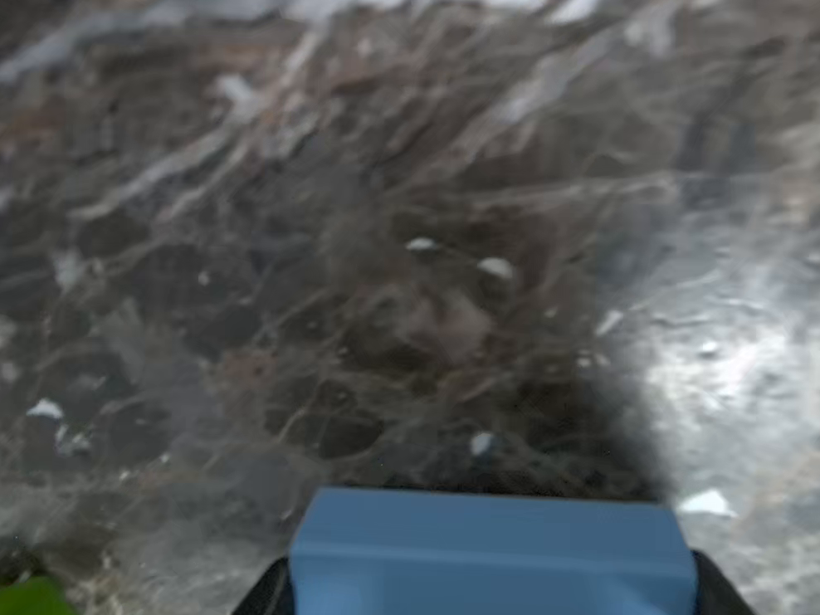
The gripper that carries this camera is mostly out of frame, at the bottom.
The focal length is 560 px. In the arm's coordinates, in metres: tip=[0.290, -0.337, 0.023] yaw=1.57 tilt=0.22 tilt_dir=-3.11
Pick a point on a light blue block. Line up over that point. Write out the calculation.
Light blue block: pixel (487, 607)
Spot straight below the gripper: (477, 578)
Gap right in the picture ≈ 0.002 m
Gap up in the picture ≈ 0.009 m (measured parallel to the ground, though from here the point appears below the landing spot)
Picture right, in the arm's axes = (cos(yaw), sin(yaw)) = (cos(1.57), sin(1.57)) = (0.001, 1.000)
Picture up, in the arm's axes = (-sin(yaw), cos(yaw)) = (-1.000, 0.001)
Move = gap right × picture right + gap up × picture up = 0.002 × (0.001, 1.000) + 0.009 × (-1.000, 0.001) = (-0.009, 0.002) m
New position = tip + move = (0.290, -0.337) + (-0.009, 0.002) = (0.281, -0.335) m
Distance to move = √((-0.009)² + 0.002²) = 0.009 m
Lined up before the move (within 0.02 m)? 0.009 < 0.02, so yes
